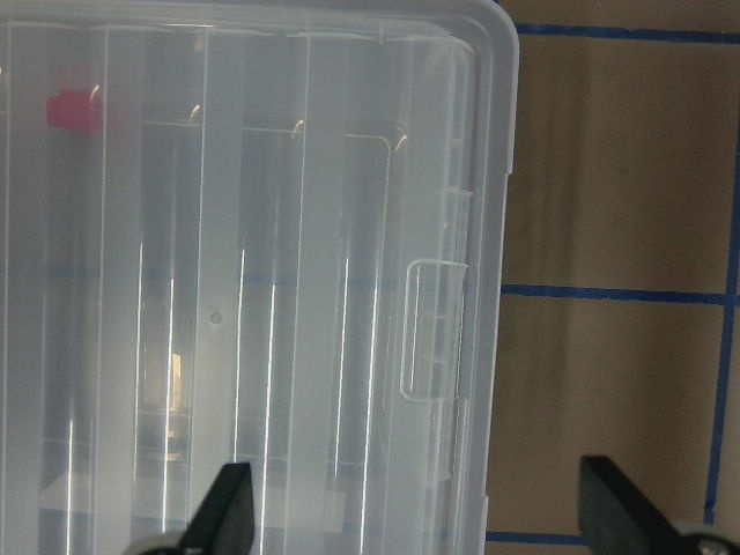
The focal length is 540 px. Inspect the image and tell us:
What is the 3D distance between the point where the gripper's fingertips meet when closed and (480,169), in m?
0.214

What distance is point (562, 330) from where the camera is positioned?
50.4 centimetres

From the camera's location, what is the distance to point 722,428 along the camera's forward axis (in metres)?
0.509

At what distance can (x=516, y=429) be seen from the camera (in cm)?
51.1

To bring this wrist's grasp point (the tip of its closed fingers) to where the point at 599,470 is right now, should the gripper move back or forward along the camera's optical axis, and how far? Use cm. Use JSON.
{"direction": "back", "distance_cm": 2.6}

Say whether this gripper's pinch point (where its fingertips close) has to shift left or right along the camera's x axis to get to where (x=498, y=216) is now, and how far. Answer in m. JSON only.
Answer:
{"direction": "right", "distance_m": 0.065}

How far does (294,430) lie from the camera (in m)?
0.393

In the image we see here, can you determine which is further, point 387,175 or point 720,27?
point 720,27

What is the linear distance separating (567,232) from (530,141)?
9.1 cm

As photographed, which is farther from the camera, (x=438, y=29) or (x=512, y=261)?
(x=512, y=261)

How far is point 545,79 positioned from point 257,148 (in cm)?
27.5

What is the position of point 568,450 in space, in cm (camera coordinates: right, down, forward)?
(18.7, 16.5, 51.2)

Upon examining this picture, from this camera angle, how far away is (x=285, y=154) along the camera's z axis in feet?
1.272

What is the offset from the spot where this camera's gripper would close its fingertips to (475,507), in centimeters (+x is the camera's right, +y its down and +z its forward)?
(5.3, 8.6, 17.6)

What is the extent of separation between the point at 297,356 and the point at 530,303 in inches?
9.21

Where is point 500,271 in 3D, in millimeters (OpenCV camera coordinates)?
(77, -4, 324)

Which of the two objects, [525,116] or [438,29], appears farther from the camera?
[525,116]

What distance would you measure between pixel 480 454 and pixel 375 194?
0.188 meters

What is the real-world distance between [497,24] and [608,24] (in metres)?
0.241

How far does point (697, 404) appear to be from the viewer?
50.7cm

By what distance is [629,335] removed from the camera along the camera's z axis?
0.504m

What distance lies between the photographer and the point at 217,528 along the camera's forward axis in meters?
0.115

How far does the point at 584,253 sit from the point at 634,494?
40.9cm

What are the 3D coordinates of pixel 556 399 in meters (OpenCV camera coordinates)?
(0.174, 0.115, 0.509)

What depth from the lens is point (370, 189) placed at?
385 millimetres
